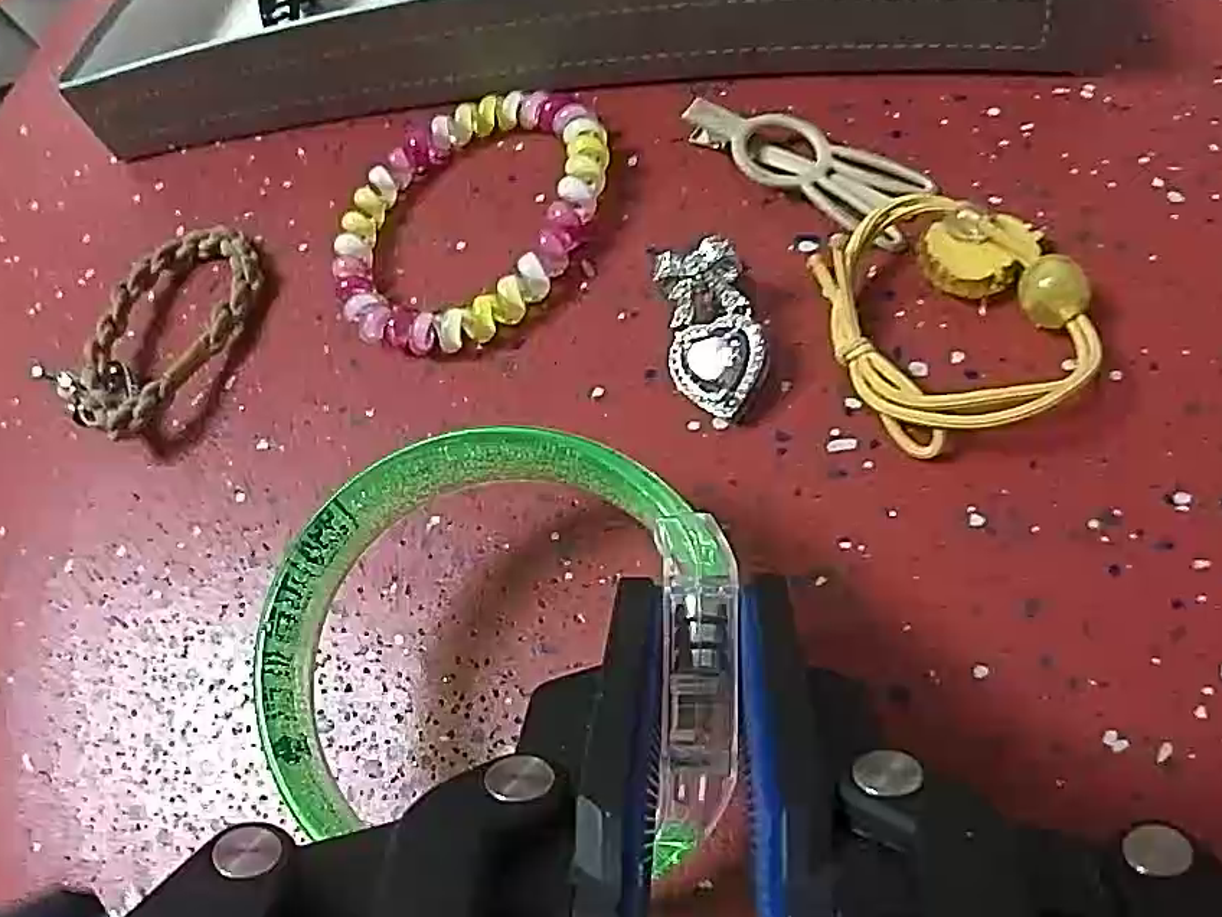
Q: For a two-finger grasp, how wide is the silver brooch @ [719, 345]? Use millimeters.
A: Approx. 16 mm.
Q: Can you estimate how long the silver brooch @ [719, 345] is? Use millimeters.
A: Approx. 32 mm.
